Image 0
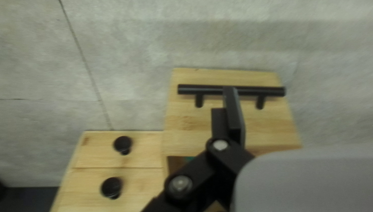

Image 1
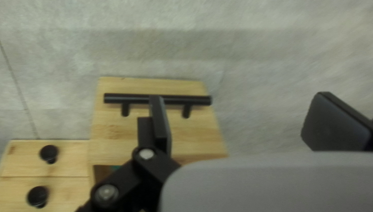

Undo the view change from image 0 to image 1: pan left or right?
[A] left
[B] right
A
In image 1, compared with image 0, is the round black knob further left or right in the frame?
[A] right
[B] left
B
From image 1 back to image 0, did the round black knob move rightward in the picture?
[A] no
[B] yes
B
